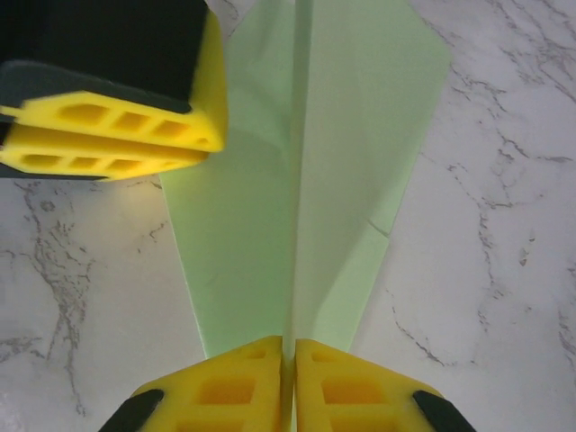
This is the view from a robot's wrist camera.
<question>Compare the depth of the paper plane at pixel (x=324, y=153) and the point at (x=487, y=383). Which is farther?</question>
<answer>The paper plane at pixel (x=324, y=153).</answer>
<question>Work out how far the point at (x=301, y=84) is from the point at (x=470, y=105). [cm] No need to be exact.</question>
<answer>7 centimeters.</answer>
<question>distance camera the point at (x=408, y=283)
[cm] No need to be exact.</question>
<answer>12 centimeters.</answer>
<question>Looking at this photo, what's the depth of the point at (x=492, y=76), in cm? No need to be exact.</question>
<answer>16 centimeters.</answer>
